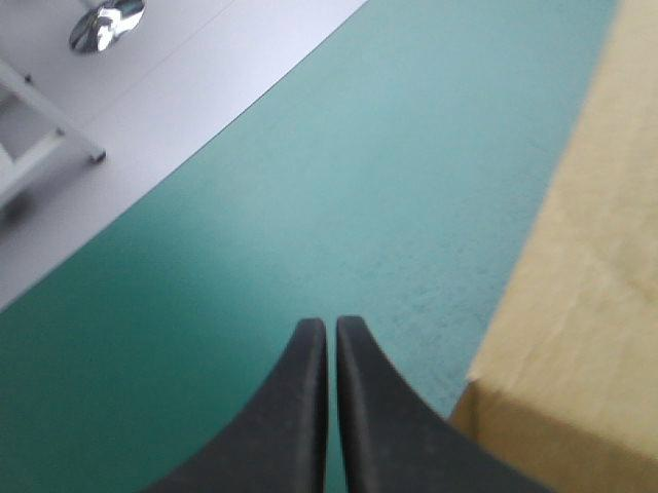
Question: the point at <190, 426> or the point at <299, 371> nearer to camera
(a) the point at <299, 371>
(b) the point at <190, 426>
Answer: a

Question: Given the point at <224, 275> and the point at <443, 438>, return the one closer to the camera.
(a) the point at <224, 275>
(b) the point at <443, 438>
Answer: b

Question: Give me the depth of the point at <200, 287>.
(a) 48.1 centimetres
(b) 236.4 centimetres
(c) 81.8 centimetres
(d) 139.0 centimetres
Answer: a

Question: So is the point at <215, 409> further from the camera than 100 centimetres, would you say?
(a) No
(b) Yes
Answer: a

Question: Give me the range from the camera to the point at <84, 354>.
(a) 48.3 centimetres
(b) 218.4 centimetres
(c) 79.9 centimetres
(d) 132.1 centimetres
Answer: a

